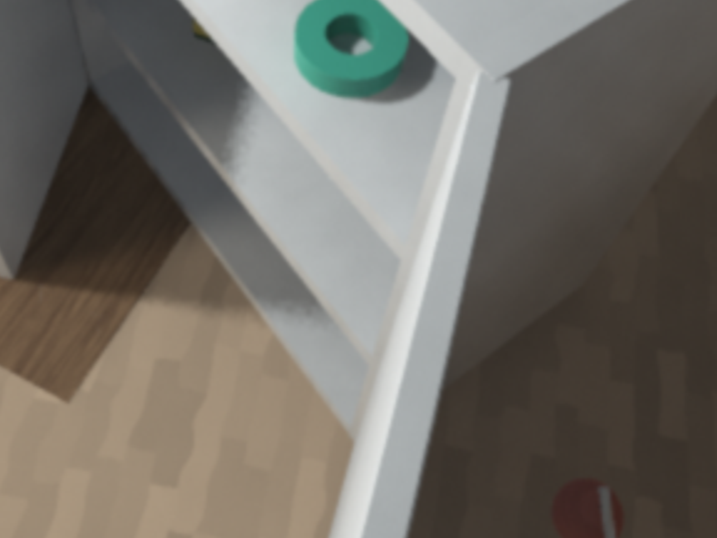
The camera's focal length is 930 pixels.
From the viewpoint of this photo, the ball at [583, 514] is 57.4 centimeters away.
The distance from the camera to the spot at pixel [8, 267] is 83.3 centimeters.
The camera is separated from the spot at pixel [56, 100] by 86.5 centimeters.
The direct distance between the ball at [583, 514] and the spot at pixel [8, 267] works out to 53.8 centimeters.
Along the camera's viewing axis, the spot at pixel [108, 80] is 94.1 centimeters out.
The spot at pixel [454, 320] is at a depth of 30.8 centimeters.
